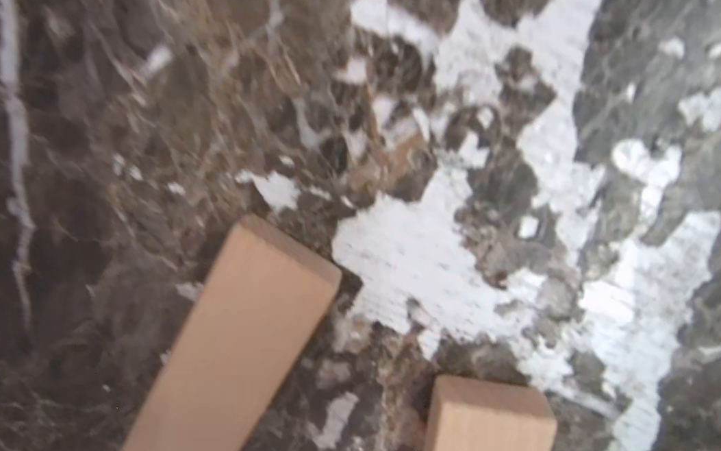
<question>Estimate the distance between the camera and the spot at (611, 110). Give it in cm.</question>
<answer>Around 11.1 centimetres</answer>
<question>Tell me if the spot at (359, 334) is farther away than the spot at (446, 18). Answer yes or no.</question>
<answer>Yes</answer>
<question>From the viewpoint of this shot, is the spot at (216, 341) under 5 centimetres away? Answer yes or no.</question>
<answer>No</answer>
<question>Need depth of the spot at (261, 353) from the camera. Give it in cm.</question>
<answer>Around 11.6 centimetres</answer>
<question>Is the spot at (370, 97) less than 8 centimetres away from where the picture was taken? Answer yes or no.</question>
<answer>No</answer>
